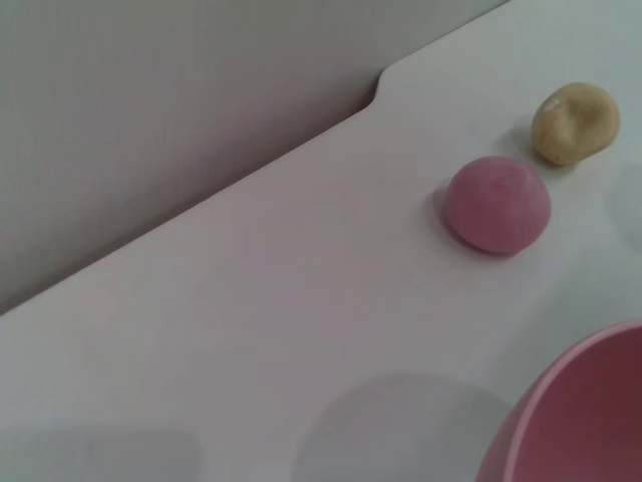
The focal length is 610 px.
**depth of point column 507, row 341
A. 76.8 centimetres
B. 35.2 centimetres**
B

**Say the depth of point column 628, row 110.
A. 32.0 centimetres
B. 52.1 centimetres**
B

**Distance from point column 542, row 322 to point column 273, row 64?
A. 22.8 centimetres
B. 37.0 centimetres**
A

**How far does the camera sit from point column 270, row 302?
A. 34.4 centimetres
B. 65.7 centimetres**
A

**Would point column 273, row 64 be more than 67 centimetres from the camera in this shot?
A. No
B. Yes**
A

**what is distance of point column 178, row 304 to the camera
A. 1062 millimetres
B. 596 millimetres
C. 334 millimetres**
C

